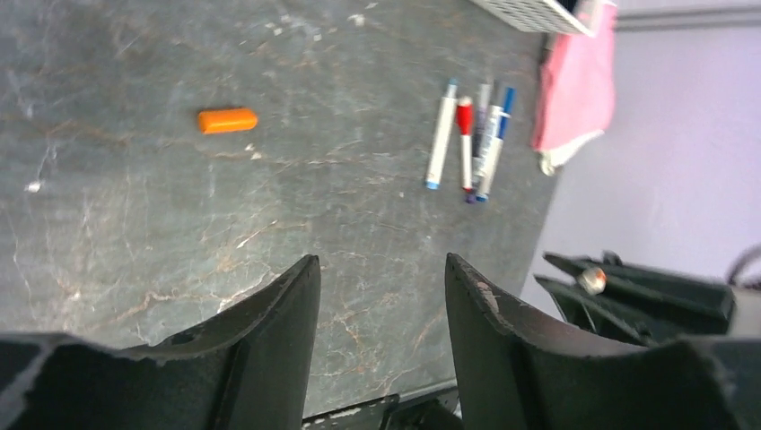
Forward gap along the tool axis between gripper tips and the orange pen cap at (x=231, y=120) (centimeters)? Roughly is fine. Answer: 10cm.
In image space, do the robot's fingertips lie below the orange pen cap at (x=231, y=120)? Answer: Yes.
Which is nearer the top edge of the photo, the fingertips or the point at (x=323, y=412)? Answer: The fingertips.
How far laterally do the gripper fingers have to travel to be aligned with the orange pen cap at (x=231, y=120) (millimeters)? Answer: Left: 87mm.
